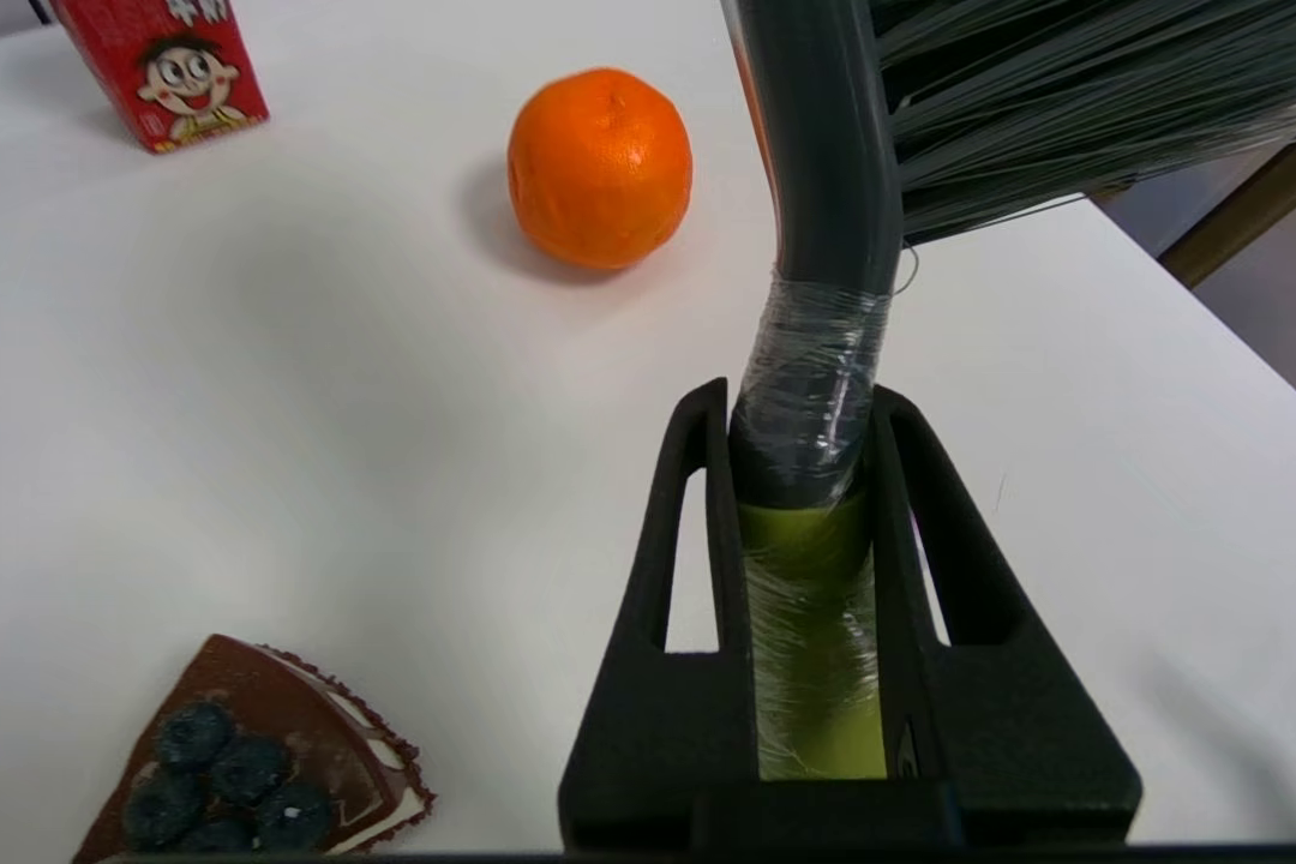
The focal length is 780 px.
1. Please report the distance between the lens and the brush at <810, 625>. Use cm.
11.2
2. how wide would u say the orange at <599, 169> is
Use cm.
7.0
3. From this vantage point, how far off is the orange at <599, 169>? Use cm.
27.9
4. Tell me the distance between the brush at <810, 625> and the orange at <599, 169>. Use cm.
21.7
